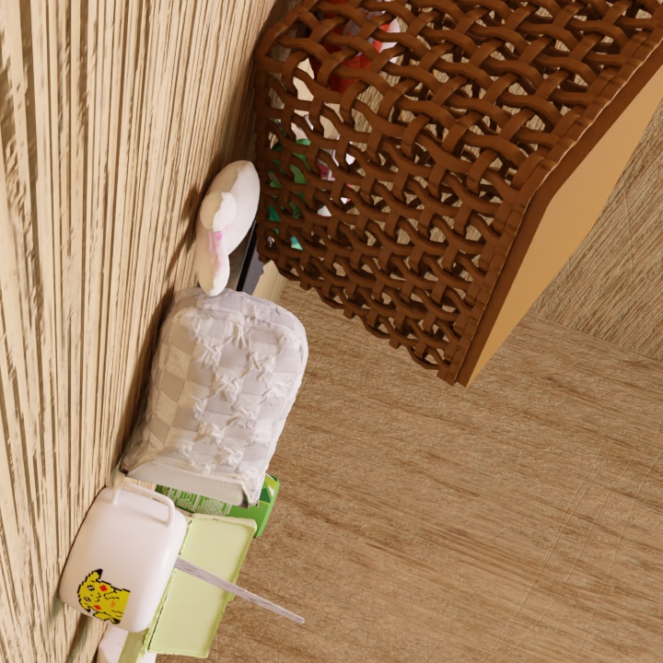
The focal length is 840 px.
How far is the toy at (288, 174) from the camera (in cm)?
84.6
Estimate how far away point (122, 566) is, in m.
0.59
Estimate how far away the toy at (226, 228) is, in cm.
58.4
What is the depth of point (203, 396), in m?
0.58
